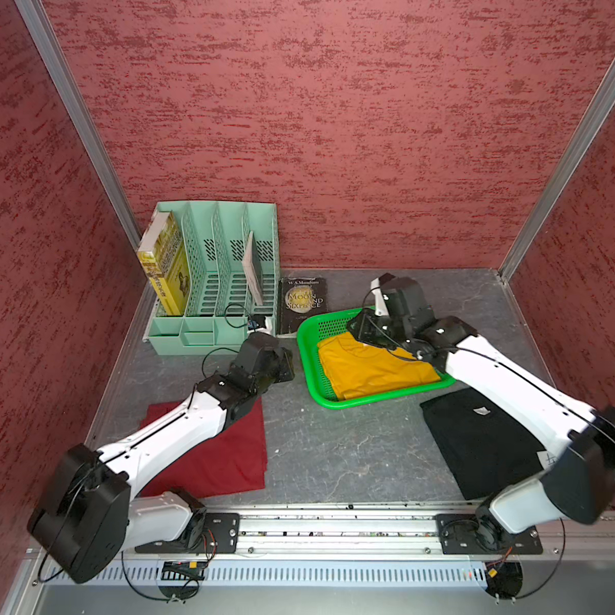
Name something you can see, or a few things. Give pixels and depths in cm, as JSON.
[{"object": "yellow book", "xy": [162, 258], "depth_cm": 94.8}, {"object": "thin grey book", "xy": [251, 261], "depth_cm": 100.0}]
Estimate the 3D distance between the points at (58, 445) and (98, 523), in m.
0.537
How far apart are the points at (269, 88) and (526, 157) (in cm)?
67.4
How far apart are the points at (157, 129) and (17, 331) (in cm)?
55.1
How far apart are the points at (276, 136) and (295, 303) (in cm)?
46.1
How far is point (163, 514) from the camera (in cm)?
57.3
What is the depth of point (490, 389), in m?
0.521
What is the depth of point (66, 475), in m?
0.427
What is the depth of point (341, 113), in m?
0.870
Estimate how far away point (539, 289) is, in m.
1.108
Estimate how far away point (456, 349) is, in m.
0.547
